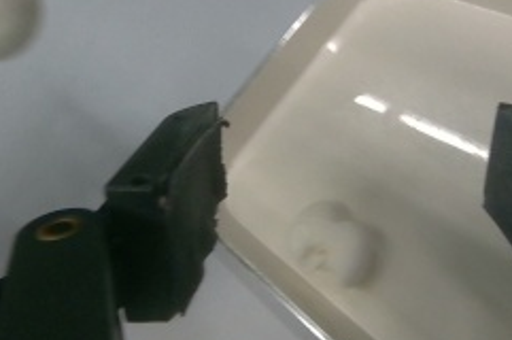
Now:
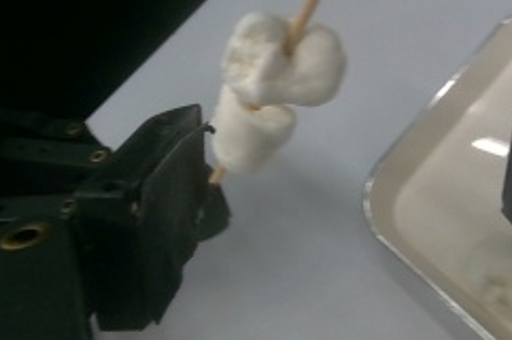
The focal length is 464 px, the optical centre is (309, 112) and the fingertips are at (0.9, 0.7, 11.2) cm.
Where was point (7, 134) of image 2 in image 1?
out of view
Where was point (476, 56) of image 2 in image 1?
[309, 13]
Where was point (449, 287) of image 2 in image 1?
[279, 274]
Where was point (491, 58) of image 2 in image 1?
[325, 16]
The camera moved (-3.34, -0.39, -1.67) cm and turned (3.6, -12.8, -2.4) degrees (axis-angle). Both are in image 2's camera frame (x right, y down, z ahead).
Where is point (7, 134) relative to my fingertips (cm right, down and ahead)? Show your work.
Same point in image 1: out of view, so can't triangulate
Depth ≈ 18.1 cm
Right of the camera = (x - centre x) * depth / focal length = (7 - 309) * 18.1 / 464 = -11.8 cm
Down from the camera = (y - centre y) * depth / focal length = (134 - 112) * 18.1 / 464 = 0.9 cm
Offset = (right, down, depth) - fingertips = (-11.8, 0.9, 18.1) - (0.9, 0.7, 11.2) = (-12.7, 0.2, 6.9) cm
Between the fingers? no
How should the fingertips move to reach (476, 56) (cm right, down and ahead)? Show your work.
Same point in image 1: (309, 13)
Lens distortion: small
With the camera's turn undone = (309, 13) rotated by (-3.6, 12.8, 2.4) degrees = (417, 43)
Shift in x = 417 - 476 = -59 px
Pixels from centre = 417 - 309 = 108 px
Depth = (focal length * move right - pixels from centre * move ahead) / shift = (464 * (-3.34) - 108 * (-1.67)) / (-59) = (-1549.76 - (-180.36)) / (-59) = -1369.4 / (-59) = 23.2 cm
Right of the camera = (x - centre x) * depth / focal length = (476 - 309) * 23.2 / 464 = 8.3 cm
Down from the camera = (y - centre y) * depth / focal length = (56 - 112) * 23.2 / 464 = -2.8 cm
Offset = (right, down, depth) - fingertips = (8.3, -2.8, 23.2) - (0.9, 0.7, 11.2) = (7.4, -3.5, 12.0) cm
Between the fingers? no
